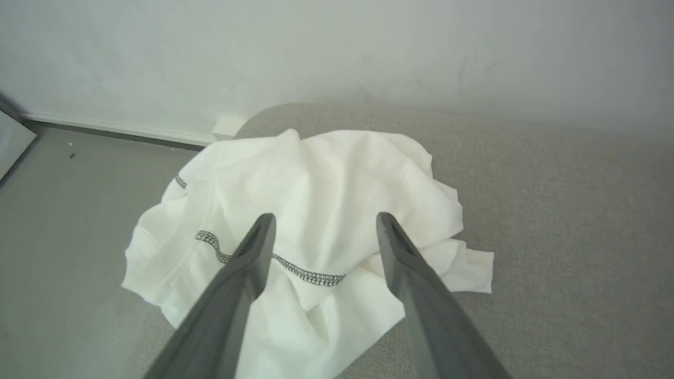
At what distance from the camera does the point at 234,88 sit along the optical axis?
1.854ft

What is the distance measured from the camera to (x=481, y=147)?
0.311 m

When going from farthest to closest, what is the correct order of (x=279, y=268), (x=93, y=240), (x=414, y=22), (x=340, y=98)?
(x=93, y=240)
(x=340, y=98)
(x=414, y=22)
(x=279, y=268)

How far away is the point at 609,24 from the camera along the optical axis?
260 millimetres

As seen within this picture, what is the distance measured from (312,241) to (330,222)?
18 millimetres

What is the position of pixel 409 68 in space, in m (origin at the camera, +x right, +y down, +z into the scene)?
(0.114, -0.176, 0.392)

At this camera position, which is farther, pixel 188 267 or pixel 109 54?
pixel 109 54

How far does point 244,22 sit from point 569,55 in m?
0.459

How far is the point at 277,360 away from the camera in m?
0.162

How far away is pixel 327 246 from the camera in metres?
0.176

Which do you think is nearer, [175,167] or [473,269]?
[473,269]

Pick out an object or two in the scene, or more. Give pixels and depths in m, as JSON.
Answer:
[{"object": "garment", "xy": [326, 173], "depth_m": 0.207}]

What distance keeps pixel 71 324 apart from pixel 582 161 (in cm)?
108.1

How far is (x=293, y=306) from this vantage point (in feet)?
0.572

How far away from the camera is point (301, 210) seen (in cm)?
18.7

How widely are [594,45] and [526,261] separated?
272 millimetres

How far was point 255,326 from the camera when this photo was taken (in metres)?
0.176

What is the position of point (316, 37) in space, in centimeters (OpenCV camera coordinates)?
(-2.9, -22.7, 39.8)
